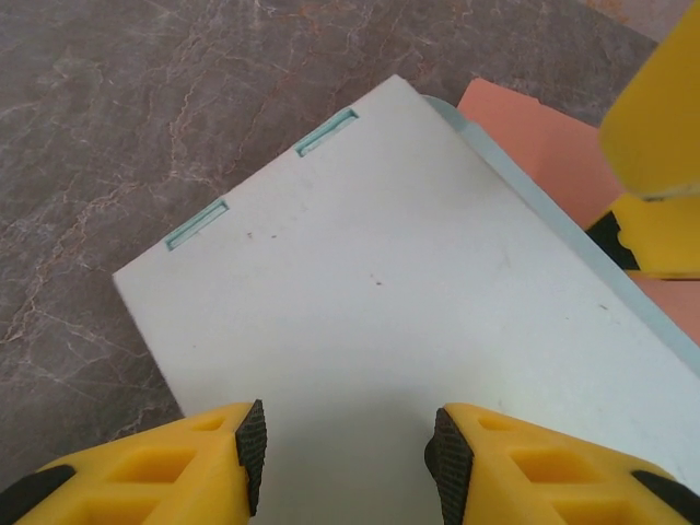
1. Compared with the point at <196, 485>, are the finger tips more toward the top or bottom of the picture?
The finger tips are closer to the top edge than the point at <196, 485>.
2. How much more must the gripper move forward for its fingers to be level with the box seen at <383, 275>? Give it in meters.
I'd say 0.037 m.
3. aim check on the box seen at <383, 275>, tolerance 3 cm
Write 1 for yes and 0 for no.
1
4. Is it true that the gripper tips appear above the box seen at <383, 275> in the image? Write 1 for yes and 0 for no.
0.
